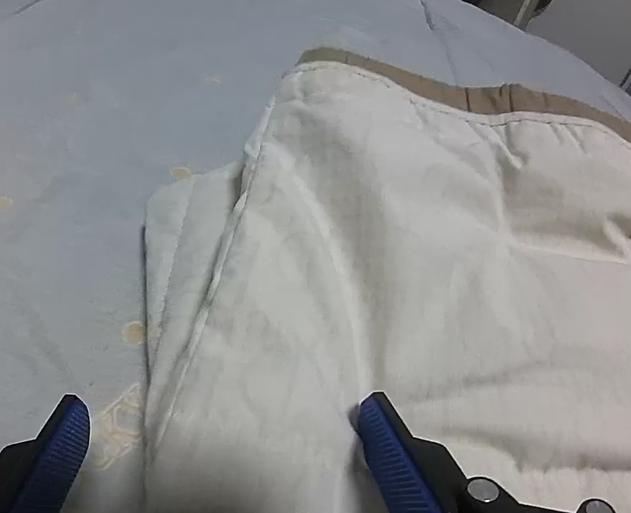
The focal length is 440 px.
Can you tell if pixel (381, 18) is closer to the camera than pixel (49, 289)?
No.
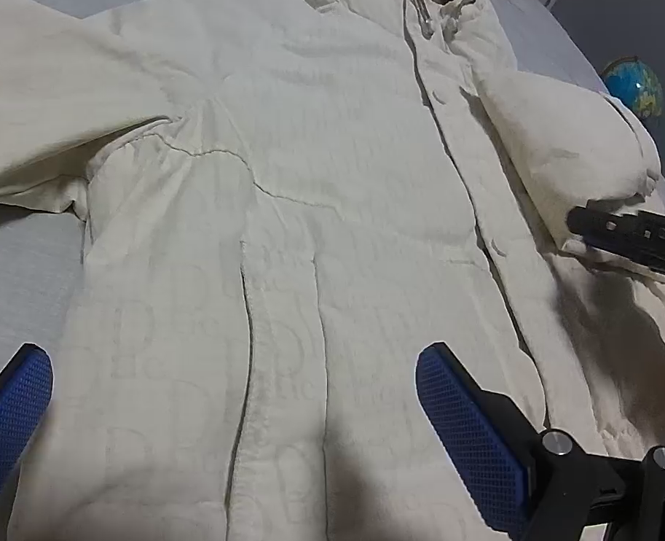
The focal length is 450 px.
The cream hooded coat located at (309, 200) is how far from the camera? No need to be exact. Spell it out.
Twenty-four centimetres.
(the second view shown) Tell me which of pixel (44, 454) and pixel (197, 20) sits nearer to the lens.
Pixel (44, 454).
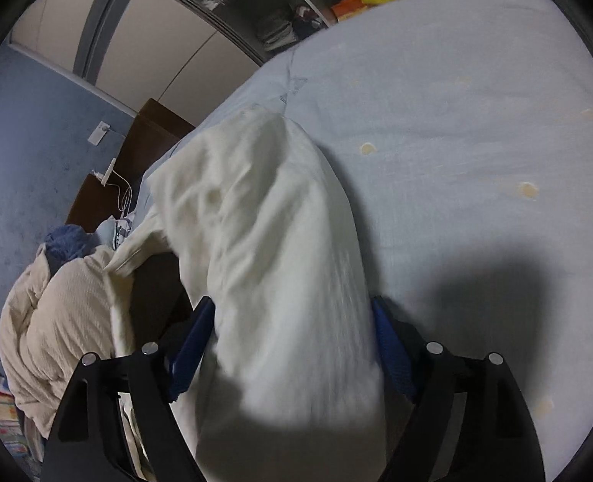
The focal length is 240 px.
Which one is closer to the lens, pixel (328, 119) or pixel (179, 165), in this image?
Pixel (179, 165).
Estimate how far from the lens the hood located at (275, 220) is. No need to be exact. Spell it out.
Eleven centimetres.
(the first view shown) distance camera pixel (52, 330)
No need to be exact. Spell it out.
Nineteen centimetres.
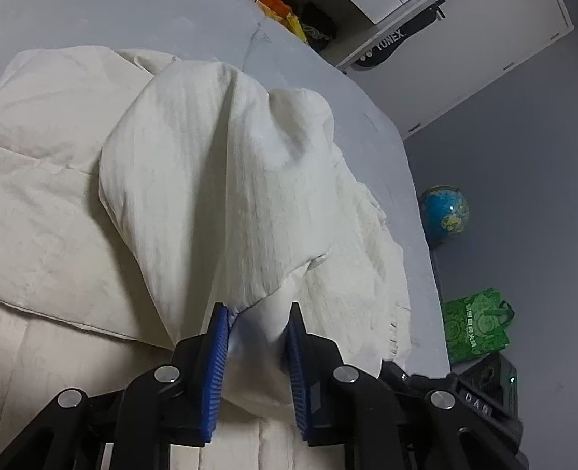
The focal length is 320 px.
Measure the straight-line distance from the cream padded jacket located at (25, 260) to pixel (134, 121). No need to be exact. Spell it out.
Eleven centimetres.
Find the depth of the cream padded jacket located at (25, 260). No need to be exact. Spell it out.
Fourteen centimetres.
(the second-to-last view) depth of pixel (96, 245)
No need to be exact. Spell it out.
Seventy-nine centimetres.
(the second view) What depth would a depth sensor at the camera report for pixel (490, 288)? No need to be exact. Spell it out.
Twenty-seven centimetres.
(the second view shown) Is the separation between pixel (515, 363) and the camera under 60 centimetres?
Yes.
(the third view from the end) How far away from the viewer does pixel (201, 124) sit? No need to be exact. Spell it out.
Twenty-two centimetres.
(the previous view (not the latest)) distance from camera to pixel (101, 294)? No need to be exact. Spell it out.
Fifty-five centimetres.
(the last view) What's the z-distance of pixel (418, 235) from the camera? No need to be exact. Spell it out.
Seventy-two centimetres.
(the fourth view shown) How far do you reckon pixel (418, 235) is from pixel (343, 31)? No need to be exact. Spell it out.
One hundred forty centimetres.
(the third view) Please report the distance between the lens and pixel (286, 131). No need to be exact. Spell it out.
Fourteen centimetres.
